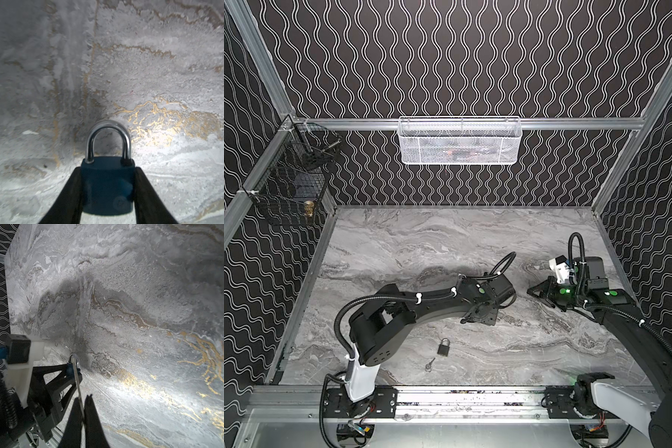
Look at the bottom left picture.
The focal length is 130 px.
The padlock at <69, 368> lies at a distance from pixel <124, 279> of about 188 millimetres.
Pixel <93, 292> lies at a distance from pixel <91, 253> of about 72 millimetres.
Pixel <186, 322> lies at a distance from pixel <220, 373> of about 60 millimetres.
